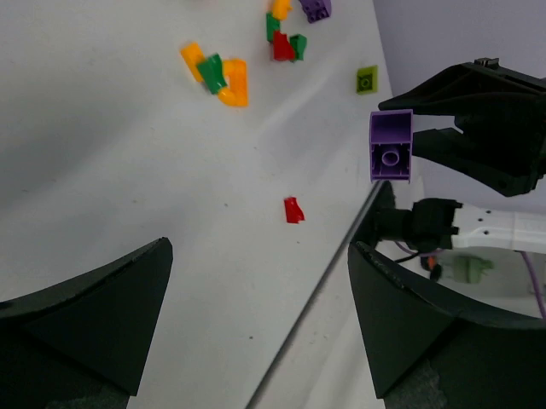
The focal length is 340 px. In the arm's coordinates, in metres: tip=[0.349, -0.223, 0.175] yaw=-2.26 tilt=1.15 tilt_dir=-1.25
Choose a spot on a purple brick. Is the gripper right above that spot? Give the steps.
Purple brick: at (391, 127)
Going straight down, the gripper lands at: (101, 228)
Gap right in the image ≈ 0.141 m
Gap up in the image ≈ 0.079 m
Image right, in the arm's axes = (cos(yaw), sin(yaw)) = (cos(-2.26), sin(-2.26)) = (-0.636, -0.772)
Image up, in the arm's axes = (-sin(yaw), cos(yaw)) = (0.772, -0.636)
Move = gap right × image right + gap up × image up = 0.141 × (-0.636, -0.772) + 0.079 × (0.772, -0.636) = (-0.029, -0.159) m
New position = tip + move = (0.349, -0.223) + (-0.029, -0.159) = (0.320, -0.382) m
Length of the move = √((-0.029)² + (-0.159)²) = 0.162 m
Lined up (within 0.02 m)? 0.162 ≥ 0.02, so no
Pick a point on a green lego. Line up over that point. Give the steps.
Green lego: at (211, 70)
Going straight down, the gripper lands at: (101, 228)
Gap right in the image ≈ 0.085 m
Gap up in the image ≈ 0.141 m
Image right, in the arm's axes = (cos(yaw), sin(yaw)) = (cos(-2.26), sin(-2.26)) = (-0.636, -0.772)
Image up, in the arm's axes = (-sin(yaw), cos(yaw)) = (0.772, -0.636)
Move = gap right × image right + gap up × image up = 0.085 × (-0.636, -0.772) + 0.141 × (0.772, -0.636) = (0.055, -0.155) m
New position = tip + move = (0.349, -0.223) + (0.055, -0.155) = (0.404, -0.378) m
Length of the move = √(0.055² + (-0.155)²) = 0.164 m
Lined up before moving (within 0.02 m)? 0.164 ≥ 0.02, so no
